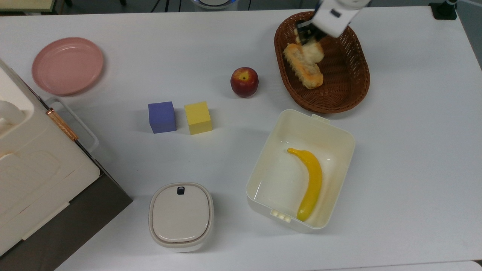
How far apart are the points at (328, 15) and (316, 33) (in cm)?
13.9
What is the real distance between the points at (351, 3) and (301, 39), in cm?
19.2
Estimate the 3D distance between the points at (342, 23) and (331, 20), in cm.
2.3
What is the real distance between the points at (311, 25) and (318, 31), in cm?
2.7
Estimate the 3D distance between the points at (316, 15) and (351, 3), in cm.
6.7
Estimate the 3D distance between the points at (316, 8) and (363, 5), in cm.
11.8
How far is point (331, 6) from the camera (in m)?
0.649
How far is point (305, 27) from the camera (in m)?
0.771
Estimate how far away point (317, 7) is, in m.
0.724
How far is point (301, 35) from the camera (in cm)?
79.1
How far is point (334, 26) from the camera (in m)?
0.652
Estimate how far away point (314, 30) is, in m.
0.785
